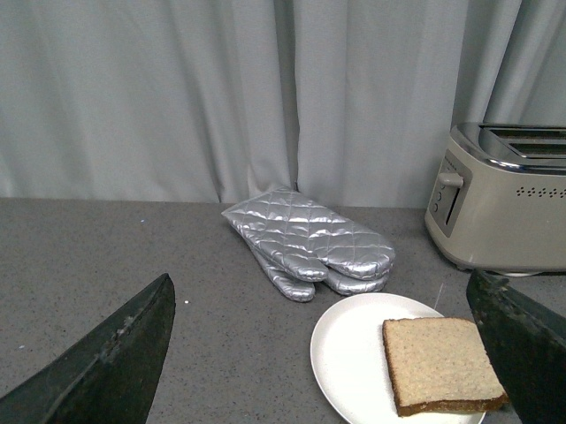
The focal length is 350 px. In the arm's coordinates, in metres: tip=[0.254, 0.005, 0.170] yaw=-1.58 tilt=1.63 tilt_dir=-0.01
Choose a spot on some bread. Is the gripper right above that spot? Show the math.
Bread: pixel (440, 371)
Spot straight below the gripper: below the image
Offset right in the image ~ 0.163 m
Offset up in the image ~ 0.174 m
Image right, in the arm's axes = (cos(yaw), sin(yaw)) = (cos(-1.58), sin(-1.58)) = (-0.009, -1.000)
Image up, in the arm's axes = (-sin(yaw), cos(yaw)) = (1.000, -0.009)
Move = offset right * image right + offset up * image up = 0.163 * (-0.009, -1.000) + 0.174 * (1.000, -0.009) = (0.173, -0.165) m
Goal = tip + move = (0.254, 0.005) + (0.173, -0.165) = (0.427, -0.160) m
Distance to move = sqrt(0.173**2 + (-0.165)**2) = 0.239 m
Lined up (within 0.02 m)? 0.239 >= 0.02, so no
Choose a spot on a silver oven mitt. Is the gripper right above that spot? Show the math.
Silver oven mitt: pixel (295, 238)
Spot straight below the gripper: below the image
Offset right in the image ~ 0.016 m
Offset up in the image ~ 0.387 m
Image right, in the arm's axes = (cos(yaw), sin(yaw)) = (cos(-1.58), sin(-1.58)) = (-0.009, -1.000)
Image up, in the arm's axes = (-sin(yaw), cos(yaw)) = (1.000, -0.009)
Move = offset right * image right + offset up * image up = 0.016 * (-0.009, -1.000) + 0.387 * (1.000, -0.009) = (0.387, -0.019) m
Goal = tip + move = (0.254, 0.005) + (0.387, -0.019) = (0.641, -0.014) m
Distance to move = sqrt(0.387**2 + (-0.019)**2) = 0.387 m
Lined up (within 0.02 m)? 0.387 >= 0.02, so no
